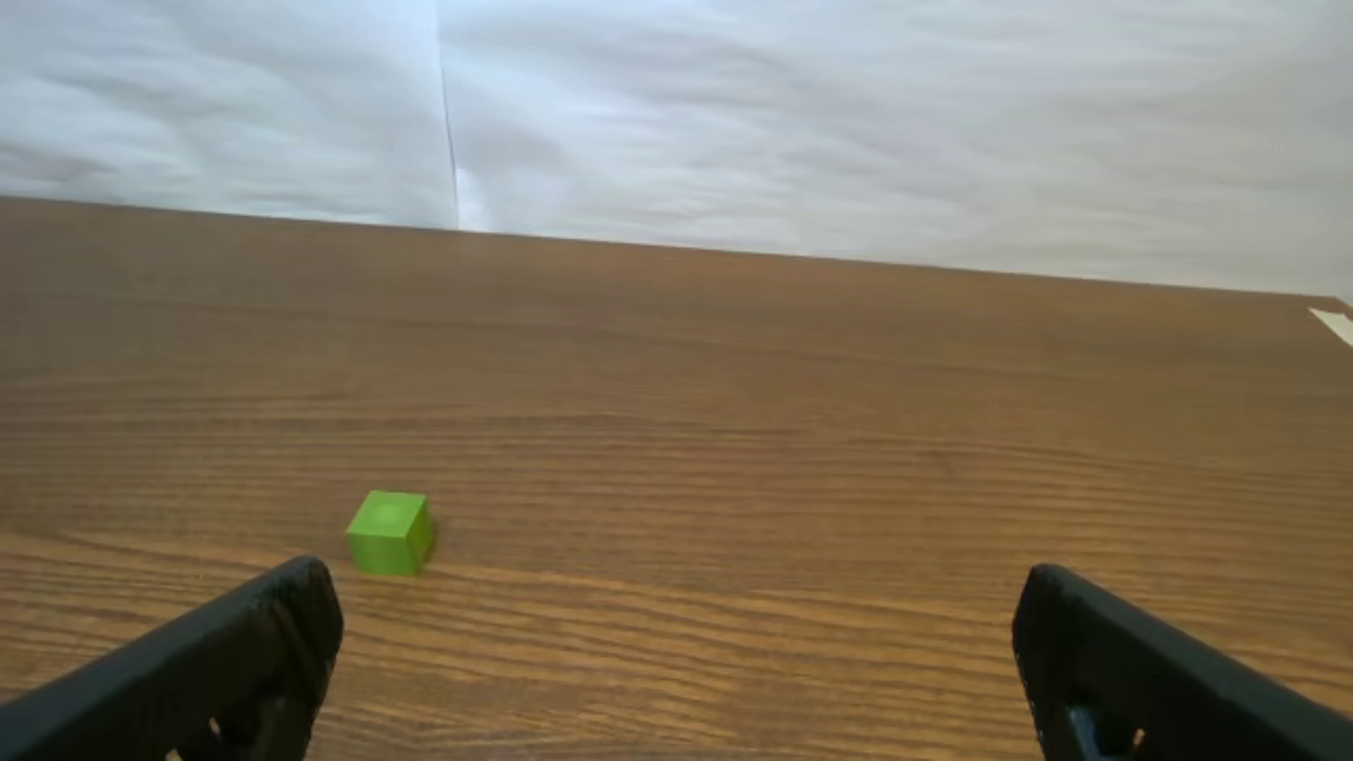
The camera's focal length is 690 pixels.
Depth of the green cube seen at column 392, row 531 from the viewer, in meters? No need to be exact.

0.30 m

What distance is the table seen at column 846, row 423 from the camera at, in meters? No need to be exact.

0.42 m

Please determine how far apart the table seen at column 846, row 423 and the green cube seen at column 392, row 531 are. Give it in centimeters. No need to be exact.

26 cm

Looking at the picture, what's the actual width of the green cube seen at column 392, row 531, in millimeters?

37 mm

